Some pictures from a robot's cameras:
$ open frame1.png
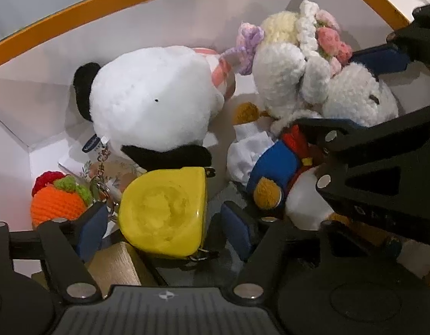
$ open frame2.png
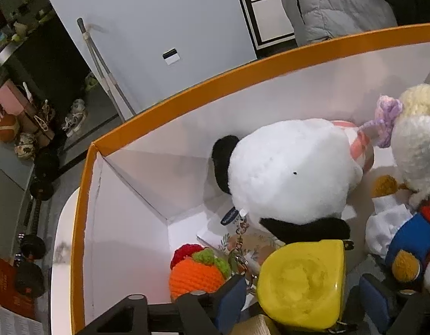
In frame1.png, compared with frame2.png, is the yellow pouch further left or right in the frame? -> Left
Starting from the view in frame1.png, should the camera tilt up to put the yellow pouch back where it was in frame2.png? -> Yes
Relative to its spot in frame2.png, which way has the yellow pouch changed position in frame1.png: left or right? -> Left
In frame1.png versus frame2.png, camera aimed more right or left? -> Right
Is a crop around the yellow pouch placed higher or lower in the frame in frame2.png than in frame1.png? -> Lower
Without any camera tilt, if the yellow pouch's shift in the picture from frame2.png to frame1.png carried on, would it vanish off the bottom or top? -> Top
